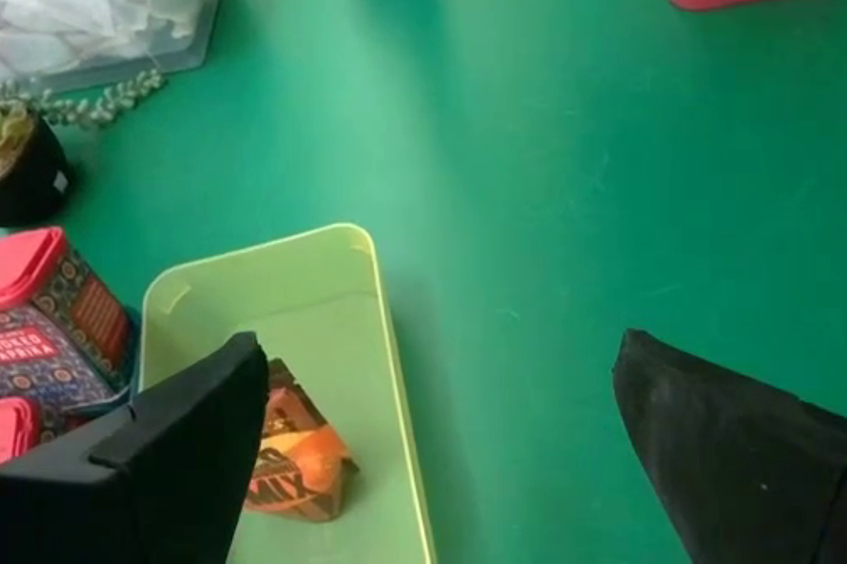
how far in front of the tool tip is the paprika tin at (12, 305), along the approach
A rough figure will do. -> approx. 11 centimeters
Should the gripper go up or down in the onboard camera view so it's aimed squarely at the brown packet? -> down
would 20 centimeters of forward travel leave the gripper short of the brown packet
Answer yes or no. -> no
does the gripper need to shift right to line up with the paprika tin at (12, 305)
Answer yes or no. -> no
How far do I shift left or right to line up with the brown packet? A rough figure will do. -> 5 centimeters left
